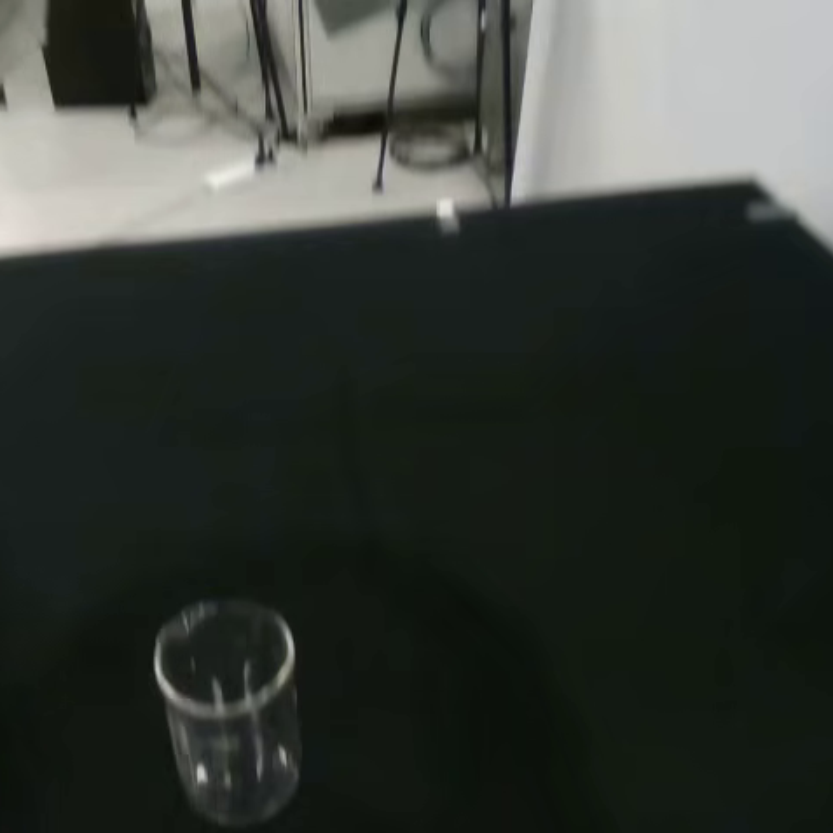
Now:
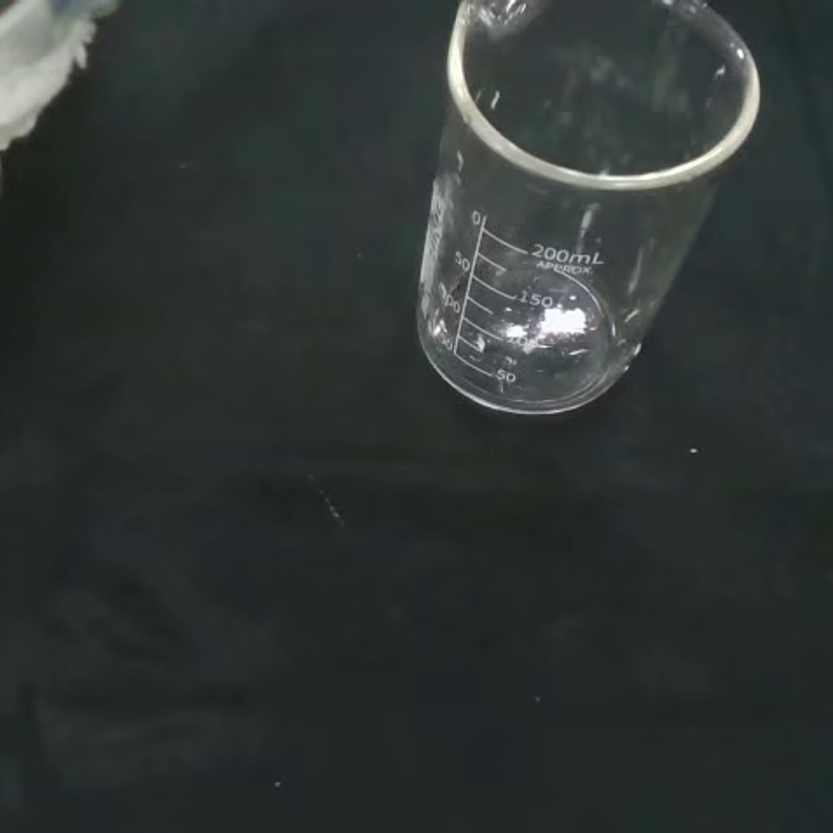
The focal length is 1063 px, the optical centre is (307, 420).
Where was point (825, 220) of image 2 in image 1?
[402, 679]
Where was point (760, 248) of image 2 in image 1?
[367, 701]
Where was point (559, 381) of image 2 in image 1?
[253, 802]
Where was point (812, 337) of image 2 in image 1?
[396, 749]
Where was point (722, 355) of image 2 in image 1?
[348, 768]
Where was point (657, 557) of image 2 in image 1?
out of view
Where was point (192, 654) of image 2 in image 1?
out of view
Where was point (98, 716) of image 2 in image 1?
out of view
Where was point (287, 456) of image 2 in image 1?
out of view
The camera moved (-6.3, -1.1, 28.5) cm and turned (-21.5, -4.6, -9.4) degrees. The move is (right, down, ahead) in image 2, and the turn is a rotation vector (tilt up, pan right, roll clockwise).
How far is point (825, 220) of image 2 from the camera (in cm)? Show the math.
Same point in image 1: (402, 679)
Lens distortion: small
Without the rotation = (402, 679) rotated by (21.5, 4.6, 9.4) degrees = (476, 295)
Parallax in x = 476 − 825 = -349 px
Pixels from centre = 476 − 307 = 169 px
Depth = (focal length × move right − pixels from centre × move ahead) ÷ parallax = (1063 × (-6.3) − 169 × 28.5) ÷ (-349) = (-6696.9 − 4816.5) ÷ (-349) = -11513.4 ÷ (-349) = 33.0 cm
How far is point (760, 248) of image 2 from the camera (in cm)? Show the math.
Same point in image 1: (367, 701)
Lens distortion: small
Without the rotation = (367, 701) rotated by (21.5, 4.6, 9.4) degrees = (438, 310)
Parallax in x = 438 − 760 = -322 px
Pixels from centre = 438 − 307 = 131 px
Depth = (focal length × move right − pixels from centre × move ahead) ÷ parallax = (1063 × (-6.3) − 131 × 28.5) ÷ (-322) = (-6696.9 − 3733.5) ÷ (-322) = -10430.4 ÷ (-322) = 32.4 cm
